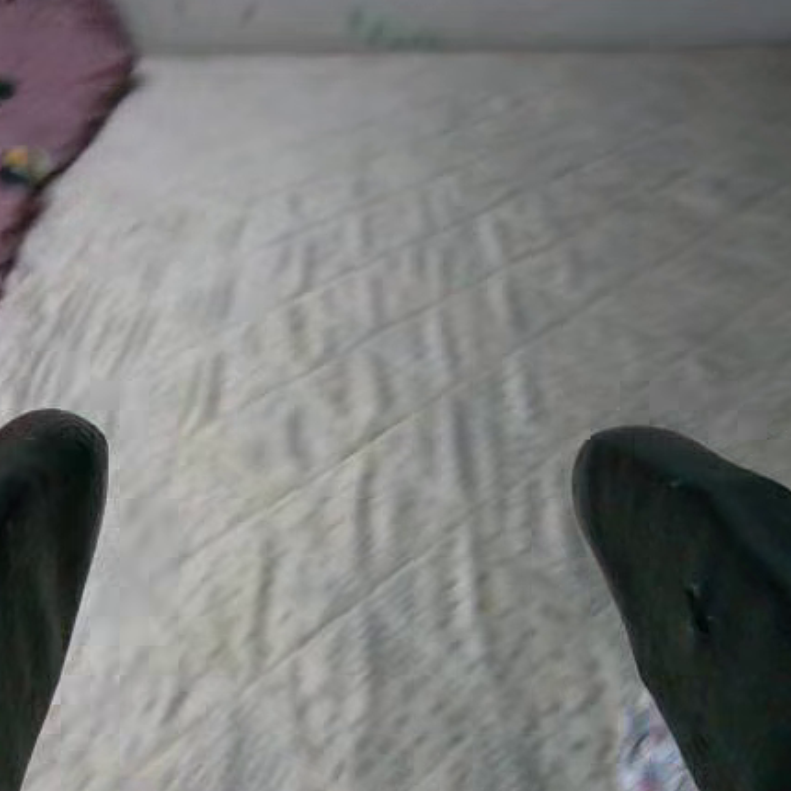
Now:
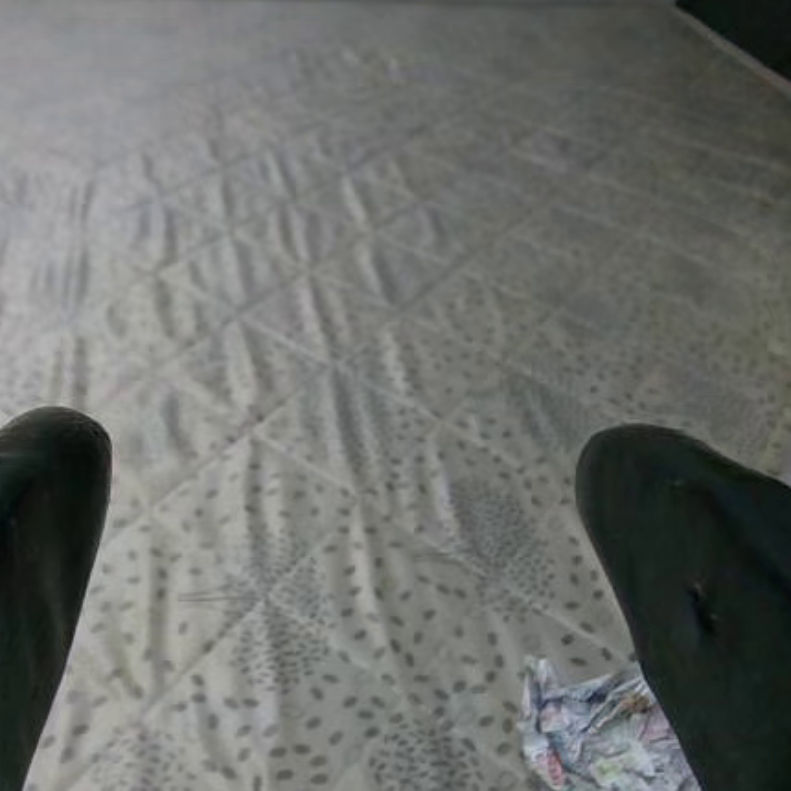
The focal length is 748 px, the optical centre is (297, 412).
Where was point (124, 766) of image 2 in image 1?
[219, 733]
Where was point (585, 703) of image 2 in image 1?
hidden
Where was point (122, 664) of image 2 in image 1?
[224, 645]
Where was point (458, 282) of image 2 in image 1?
[591, 317]
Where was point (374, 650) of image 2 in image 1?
[468, 661]
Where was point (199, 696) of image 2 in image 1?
[293, 681]
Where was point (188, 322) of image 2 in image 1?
[317, 345]
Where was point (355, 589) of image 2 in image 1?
[455, 601]
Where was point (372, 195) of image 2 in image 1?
[509, 234]
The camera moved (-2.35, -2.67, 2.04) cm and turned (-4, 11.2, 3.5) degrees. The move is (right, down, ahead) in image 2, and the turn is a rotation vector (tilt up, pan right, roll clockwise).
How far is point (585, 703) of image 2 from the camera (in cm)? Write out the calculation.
Match in image 1: hidden, so can't triangulate
Depth: about 37.5 cm
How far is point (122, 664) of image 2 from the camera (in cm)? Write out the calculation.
Match in image 1: (224, 645)
Lens distortion: small
Without the rotation = (224, 645) rotated by (4, -11.2, -3.5) degrees = (88, 605)
Disparity in y = 605 - 664 = -59 px
Pixels from centre = 605 - 412 = 193 px
Depth = (focal length * move down - pixels from centre * move ahead) / disparity = (748 * (-2.67) - 193 * 2.04) / (-59) = (-1997.16 - 393.72) / (-59) = -2390.88 / (-59) = 40.5 cm
